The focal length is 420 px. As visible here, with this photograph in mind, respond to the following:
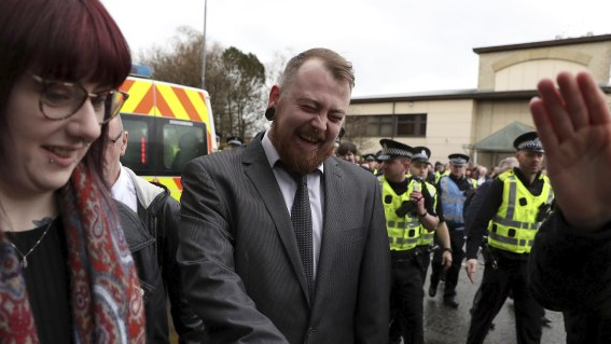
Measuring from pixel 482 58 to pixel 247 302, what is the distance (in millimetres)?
29100

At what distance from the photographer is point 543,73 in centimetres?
2510

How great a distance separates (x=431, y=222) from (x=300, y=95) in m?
2.95

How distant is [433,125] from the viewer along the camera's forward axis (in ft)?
87.7

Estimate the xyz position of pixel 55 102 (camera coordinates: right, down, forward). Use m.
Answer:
(-0.54, -0.15, 0.91)

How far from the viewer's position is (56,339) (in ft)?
3.44

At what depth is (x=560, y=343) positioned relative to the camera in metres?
4.56

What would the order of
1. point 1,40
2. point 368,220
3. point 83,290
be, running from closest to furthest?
1. point 1,40
2. point 83,290
3. point 368,220

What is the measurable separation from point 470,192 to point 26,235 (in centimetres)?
764

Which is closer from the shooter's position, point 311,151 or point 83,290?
point 83,290

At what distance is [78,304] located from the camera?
1062 millimetres

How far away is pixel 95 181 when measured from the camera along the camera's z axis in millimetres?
1198

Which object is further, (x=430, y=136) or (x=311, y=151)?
(x=430, y=136)

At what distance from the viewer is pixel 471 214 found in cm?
482

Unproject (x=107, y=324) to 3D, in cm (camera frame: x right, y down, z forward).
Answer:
(-50, 38, 105)

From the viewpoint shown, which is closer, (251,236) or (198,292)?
(198,292)

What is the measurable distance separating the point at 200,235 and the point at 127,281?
1.22ft

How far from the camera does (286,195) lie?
1.82 m

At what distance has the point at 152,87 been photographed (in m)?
5.43

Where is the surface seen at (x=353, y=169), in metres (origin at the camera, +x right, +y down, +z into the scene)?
(0.24, -0.01, 2.06)

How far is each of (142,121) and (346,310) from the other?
4417 mm

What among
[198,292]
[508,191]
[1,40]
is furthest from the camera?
[508,191]

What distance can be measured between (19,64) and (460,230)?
6.57 m
